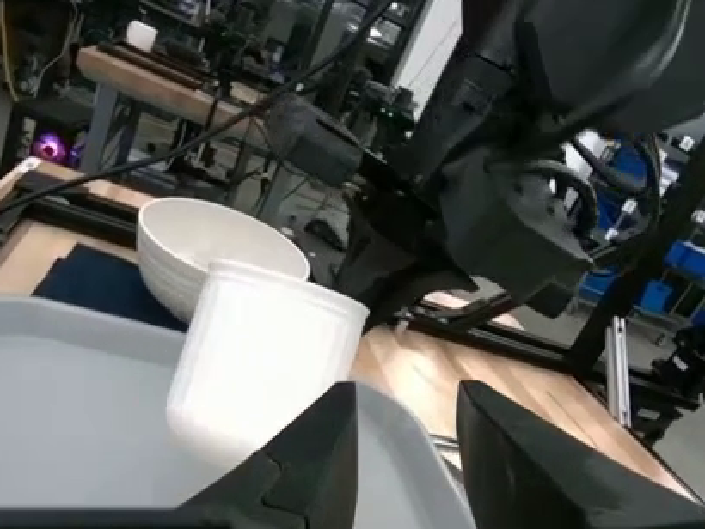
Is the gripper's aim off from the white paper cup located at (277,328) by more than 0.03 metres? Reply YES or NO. YES
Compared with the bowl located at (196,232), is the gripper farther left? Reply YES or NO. NO
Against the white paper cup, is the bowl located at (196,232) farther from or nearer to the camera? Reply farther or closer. farther
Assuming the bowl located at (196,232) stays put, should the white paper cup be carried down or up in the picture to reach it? up
